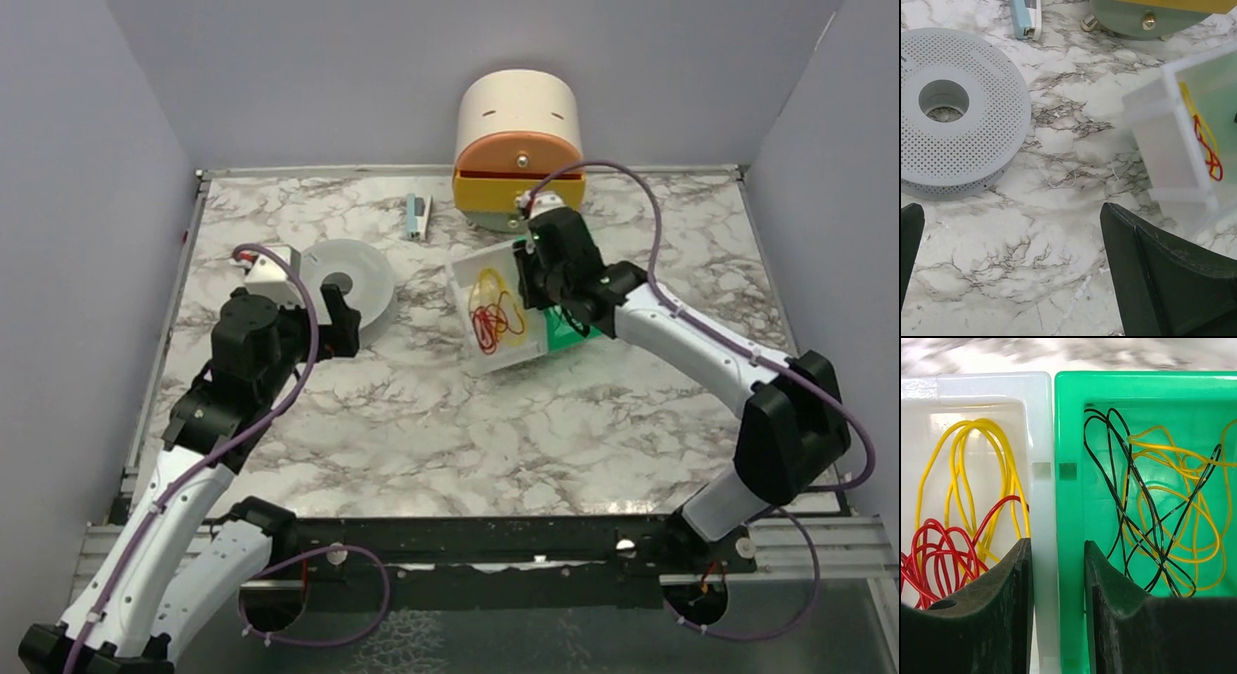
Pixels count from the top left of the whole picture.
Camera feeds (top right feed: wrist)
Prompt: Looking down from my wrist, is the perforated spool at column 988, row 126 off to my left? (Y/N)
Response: Y.

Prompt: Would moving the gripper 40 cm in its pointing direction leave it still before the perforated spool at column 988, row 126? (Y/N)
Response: N.

